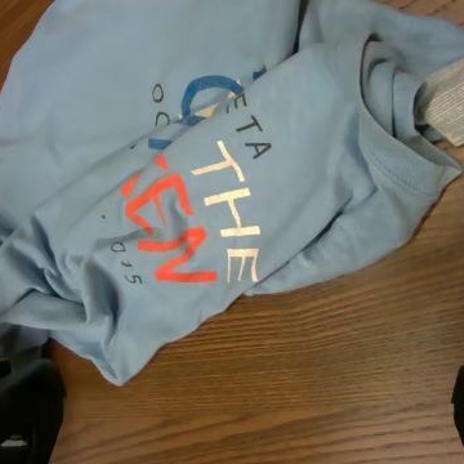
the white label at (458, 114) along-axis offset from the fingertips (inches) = 5
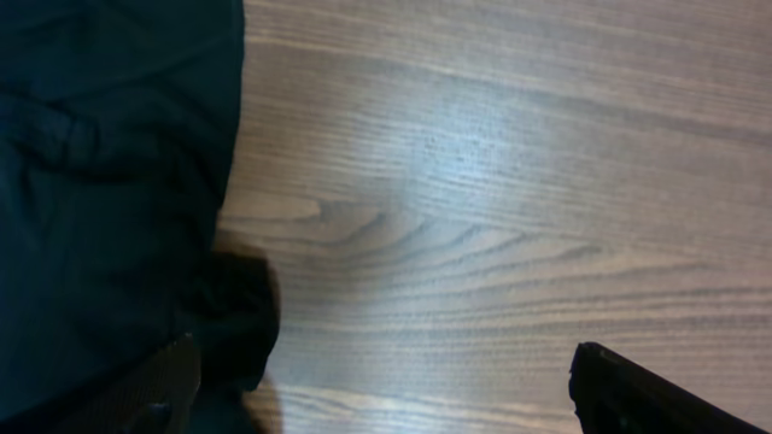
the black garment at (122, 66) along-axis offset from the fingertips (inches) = 6
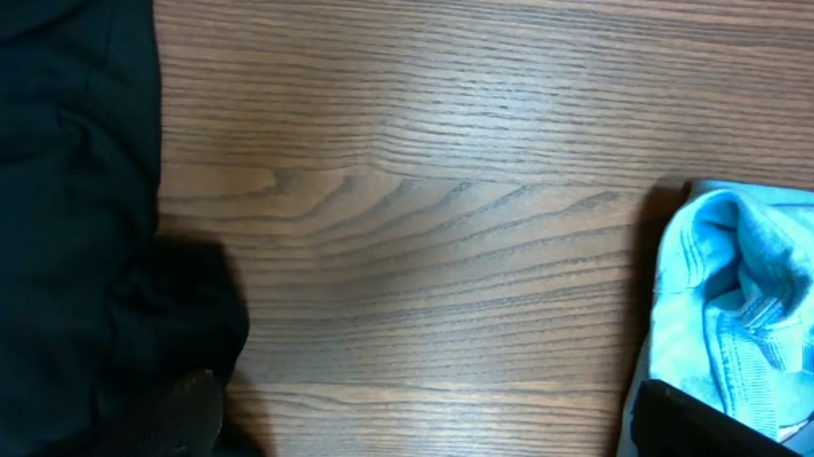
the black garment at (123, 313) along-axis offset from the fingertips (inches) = 4
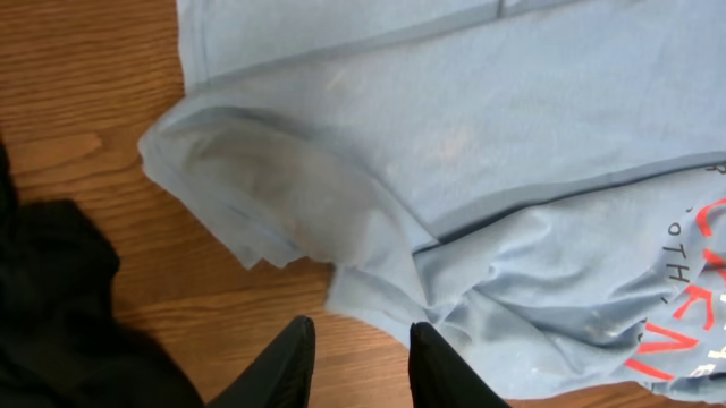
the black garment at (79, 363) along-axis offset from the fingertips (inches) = 4
